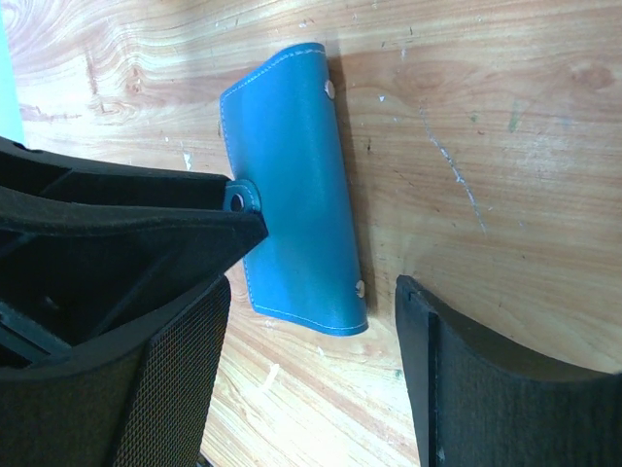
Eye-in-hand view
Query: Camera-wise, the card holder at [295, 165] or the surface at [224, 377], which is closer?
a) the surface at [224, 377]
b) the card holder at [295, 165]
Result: b
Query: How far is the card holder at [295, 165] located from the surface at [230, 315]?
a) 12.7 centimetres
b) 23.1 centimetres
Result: a
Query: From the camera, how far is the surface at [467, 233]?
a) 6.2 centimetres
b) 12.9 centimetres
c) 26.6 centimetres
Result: b
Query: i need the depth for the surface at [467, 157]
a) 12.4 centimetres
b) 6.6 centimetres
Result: a
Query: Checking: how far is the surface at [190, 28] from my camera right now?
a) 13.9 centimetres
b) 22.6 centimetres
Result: b
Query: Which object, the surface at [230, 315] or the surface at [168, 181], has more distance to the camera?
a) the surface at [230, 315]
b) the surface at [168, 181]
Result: a
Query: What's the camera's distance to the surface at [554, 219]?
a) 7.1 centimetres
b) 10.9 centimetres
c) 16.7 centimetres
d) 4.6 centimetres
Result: b
